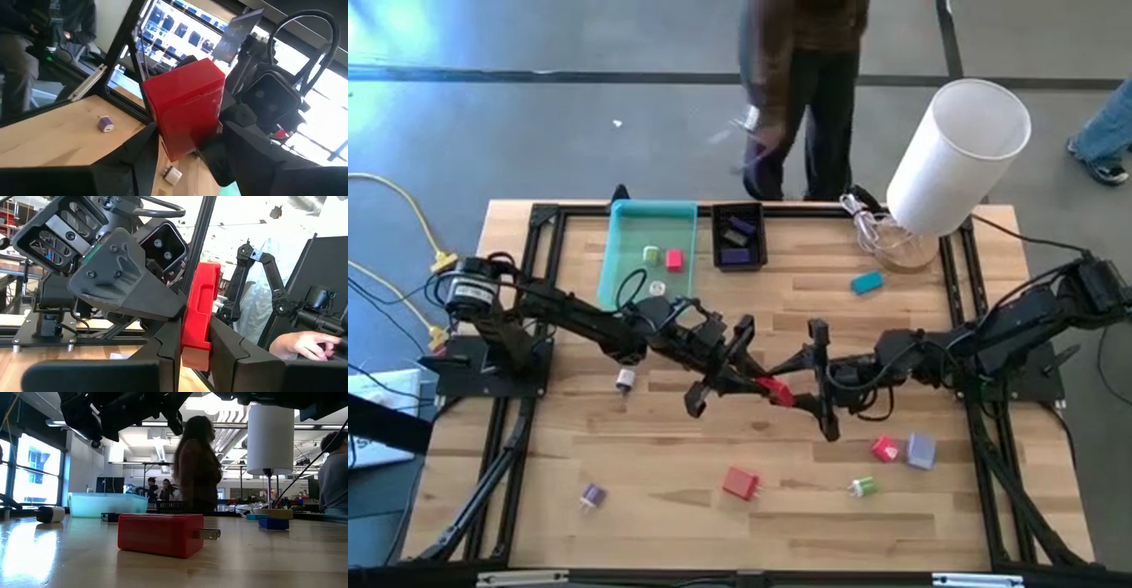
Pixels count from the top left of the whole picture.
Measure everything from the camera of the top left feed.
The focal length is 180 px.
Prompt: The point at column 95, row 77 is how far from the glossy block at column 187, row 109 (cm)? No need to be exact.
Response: 58 centimetres

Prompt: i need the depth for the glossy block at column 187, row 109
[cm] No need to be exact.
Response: 8 centimetres

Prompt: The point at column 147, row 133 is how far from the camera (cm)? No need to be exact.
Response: 9 centimetres

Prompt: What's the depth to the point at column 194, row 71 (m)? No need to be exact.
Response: 0.08 metres

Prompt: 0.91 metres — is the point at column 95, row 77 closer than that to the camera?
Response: Yes

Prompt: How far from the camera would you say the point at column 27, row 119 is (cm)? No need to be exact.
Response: 34 centimetres

